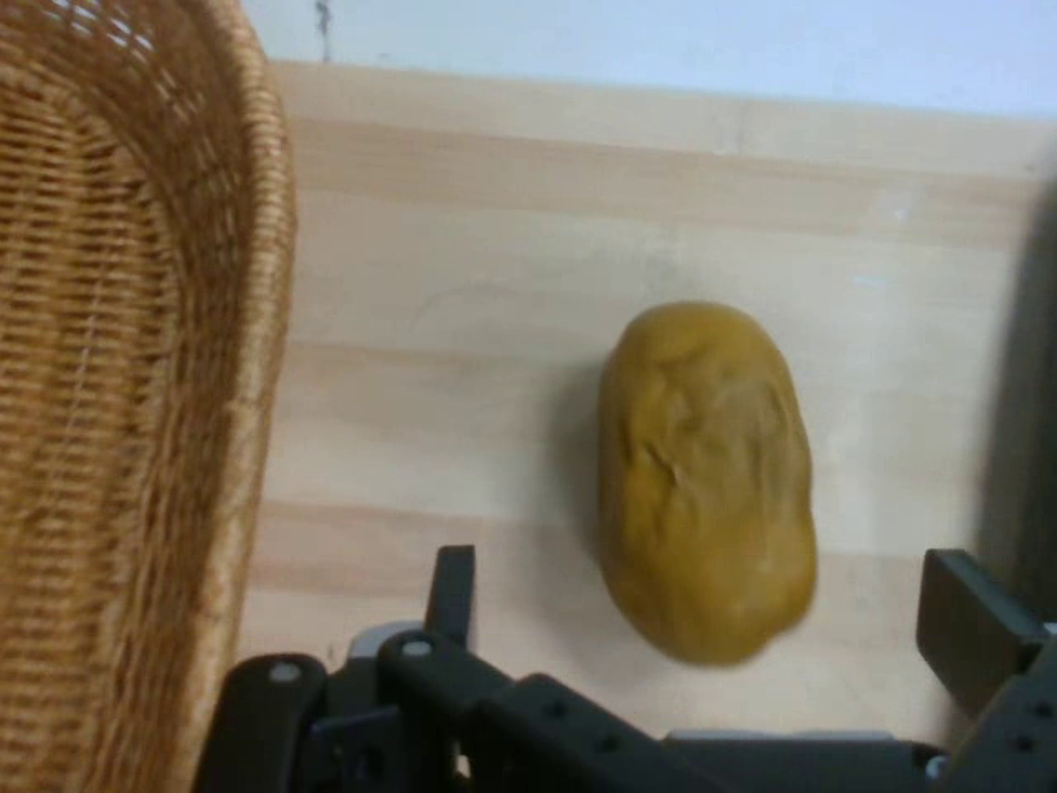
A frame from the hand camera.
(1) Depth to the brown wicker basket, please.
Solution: 0.300 meters
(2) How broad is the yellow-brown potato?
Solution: 0.050 meters
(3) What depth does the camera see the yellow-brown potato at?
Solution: 0.234 meters
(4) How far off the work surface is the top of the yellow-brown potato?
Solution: 0.056 meters
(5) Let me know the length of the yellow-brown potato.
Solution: 0.089 meters
